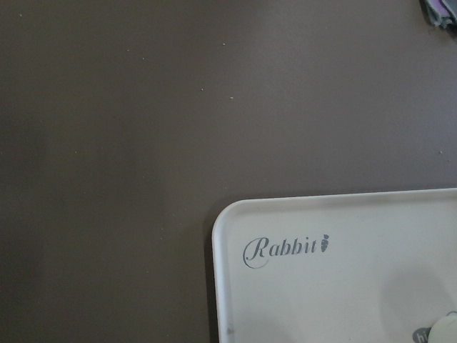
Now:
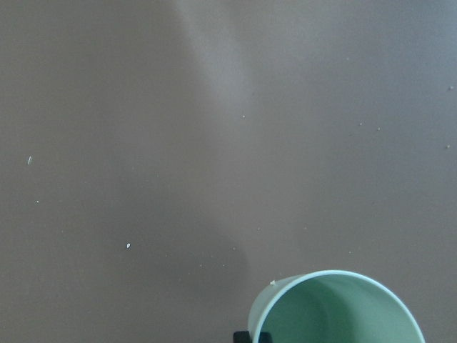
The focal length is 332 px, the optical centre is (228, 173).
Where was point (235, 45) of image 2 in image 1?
out of view
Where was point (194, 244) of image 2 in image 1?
out of view
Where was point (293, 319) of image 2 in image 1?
out of view
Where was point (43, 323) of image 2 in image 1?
out of view
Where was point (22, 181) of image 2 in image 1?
out of view
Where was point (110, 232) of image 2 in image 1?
out of view
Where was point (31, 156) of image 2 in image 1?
out of view
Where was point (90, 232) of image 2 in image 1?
out of view
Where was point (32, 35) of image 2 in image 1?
out of view
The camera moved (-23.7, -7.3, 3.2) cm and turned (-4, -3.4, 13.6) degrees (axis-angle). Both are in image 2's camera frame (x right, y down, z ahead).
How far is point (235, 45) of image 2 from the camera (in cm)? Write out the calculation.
In image 1: out of view, so can't triangulate
Estimated depth ≈ 31.1 cm
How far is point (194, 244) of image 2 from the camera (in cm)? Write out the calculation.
In image 1: out of view, so can't triangulate
Estimated depth ≈ 27.8 cm
